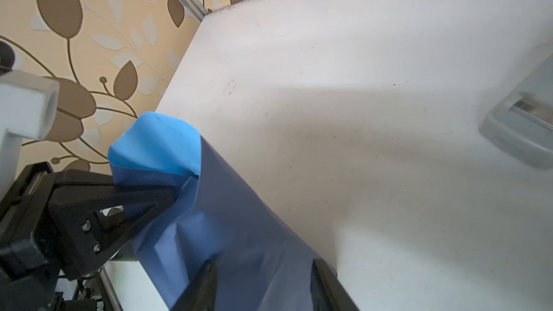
Compared with the fingertips, the dusky-blue paper near (219, 224) sits off to the side by 1.9cm left.
In the end effector frame, the vertical misalignment between the approach axis and the dusky-blue paper near (219, 224) is 1.3cm up.
The dusky-blue paper near (219, 224) sits 10.0cm from the camera.
